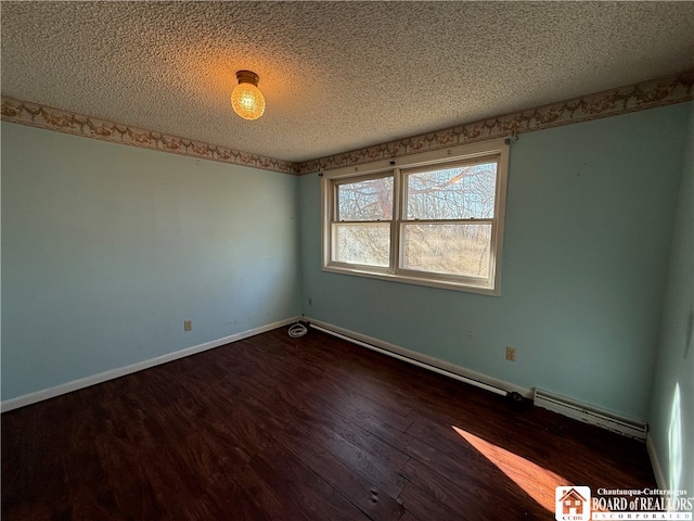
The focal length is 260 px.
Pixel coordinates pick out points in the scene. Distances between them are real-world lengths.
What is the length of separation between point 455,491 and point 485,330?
1315 mm

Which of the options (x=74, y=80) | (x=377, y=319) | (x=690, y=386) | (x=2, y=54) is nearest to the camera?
(x=690, y=386)

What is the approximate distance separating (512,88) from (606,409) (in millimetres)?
2341

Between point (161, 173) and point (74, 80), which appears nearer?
point (74, 80)

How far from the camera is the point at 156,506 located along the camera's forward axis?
1.33 metres

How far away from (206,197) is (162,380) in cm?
193

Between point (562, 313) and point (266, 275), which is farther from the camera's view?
point (266, 275)

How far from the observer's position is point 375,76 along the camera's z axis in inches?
63.2

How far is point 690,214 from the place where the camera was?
1.37 meters

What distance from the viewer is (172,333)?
112 inches

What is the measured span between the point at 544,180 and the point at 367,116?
1488 millimetres

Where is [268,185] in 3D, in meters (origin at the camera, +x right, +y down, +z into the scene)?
(-1.06, -1.02, 3.56)

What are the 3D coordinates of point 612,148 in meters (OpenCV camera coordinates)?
(1.78, -0.75, 1.77)

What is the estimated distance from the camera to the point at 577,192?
6.22 feet

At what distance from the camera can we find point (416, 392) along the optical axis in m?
2.30

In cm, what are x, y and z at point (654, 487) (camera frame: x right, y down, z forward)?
(168, 124, 144)

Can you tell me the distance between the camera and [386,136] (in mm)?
2703

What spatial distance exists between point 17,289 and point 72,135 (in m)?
1.29

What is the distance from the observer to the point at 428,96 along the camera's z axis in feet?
6.08

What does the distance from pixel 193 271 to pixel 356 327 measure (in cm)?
203

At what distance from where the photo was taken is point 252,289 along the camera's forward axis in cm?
350

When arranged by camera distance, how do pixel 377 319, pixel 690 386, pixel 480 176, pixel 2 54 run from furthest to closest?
pixel 377 319 > pixel 480 176 > pixel 2 54 > pixel 690 386
